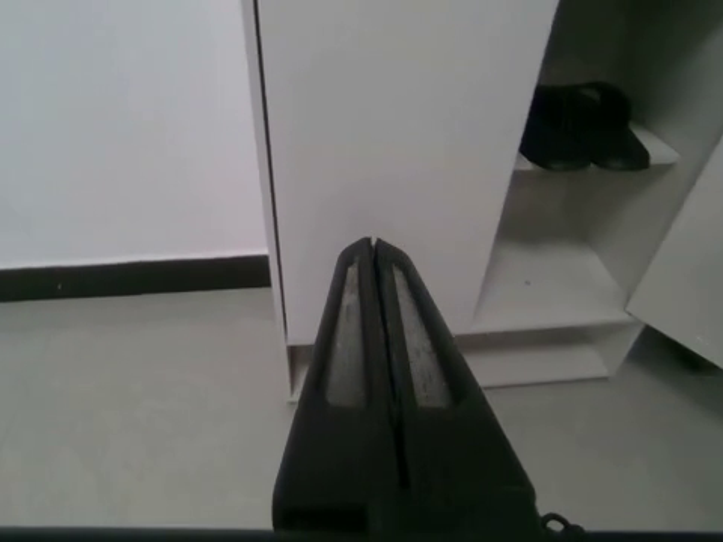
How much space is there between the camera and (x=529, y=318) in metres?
0.802

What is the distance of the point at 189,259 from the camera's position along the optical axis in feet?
3.226

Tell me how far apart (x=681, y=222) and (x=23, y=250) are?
3.669ft

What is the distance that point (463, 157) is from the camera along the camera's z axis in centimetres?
57.1

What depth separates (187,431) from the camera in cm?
80.5

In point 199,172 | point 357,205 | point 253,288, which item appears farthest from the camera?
point 253,288

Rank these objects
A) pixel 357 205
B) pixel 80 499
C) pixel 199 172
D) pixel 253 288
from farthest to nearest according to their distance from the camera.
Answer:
1. pixel 253 288
2. pixel 199 172
3. pixel 80 499
4. pixel 357 205

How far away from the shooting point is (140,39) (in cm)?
72.4

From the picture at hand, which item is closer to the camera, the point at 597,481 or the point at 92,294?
the point at 597,481

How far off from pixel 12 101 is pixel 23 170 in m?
0.125

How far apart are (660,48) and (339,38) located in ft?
1.793

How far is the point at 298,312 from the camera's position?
0.689 meters

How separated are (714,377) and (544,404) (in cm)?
34.1

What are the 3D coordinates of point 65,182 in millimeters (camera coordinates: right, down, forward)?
(-527, -157, 849)

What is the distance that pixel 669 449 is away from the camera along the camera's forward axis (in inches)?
32.88

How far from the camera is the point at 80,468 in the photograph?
2.456 feet

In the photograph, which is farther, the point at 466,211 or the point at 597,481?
the point at 597,481

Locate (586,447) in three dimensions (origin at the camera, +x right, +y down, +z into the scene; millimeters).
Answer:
(370, 292, 828)

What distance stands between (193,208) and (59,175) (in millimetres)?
234

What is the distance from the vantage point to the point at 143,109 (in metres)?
0.789

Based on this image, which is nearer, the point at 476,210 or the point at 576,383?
the point at 476,210

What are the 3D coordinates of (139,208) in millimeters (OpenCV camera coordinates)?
(-416, -117, 903)

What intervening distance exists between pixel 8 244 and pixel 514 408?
991 millimetres
